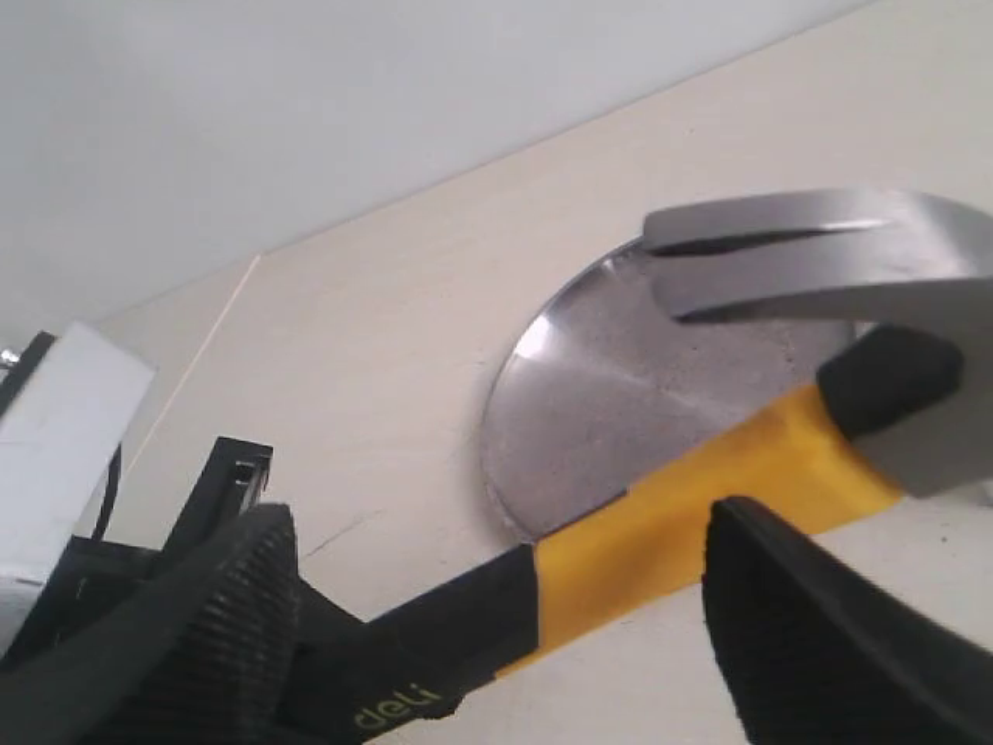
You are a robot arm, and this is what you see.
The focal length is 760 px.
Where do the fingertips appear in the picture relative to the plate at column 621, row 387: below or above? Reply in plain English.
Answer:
In the picture, the fingertips are below the plate at column 621, row 387.
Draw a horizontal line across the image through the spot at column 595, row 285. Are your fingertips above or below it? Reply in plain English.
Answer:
In the image, the fingertips are below the spot at column 595, row 285.
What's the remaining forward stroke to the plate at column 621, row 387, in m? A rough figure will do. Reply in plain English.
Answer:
Around 0.26 m forward.
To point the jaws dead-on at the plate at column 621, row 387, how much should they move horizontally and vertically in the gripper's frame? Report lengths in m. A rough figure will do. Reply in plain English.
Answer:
Move 0.07 m right and 0.08 m down.
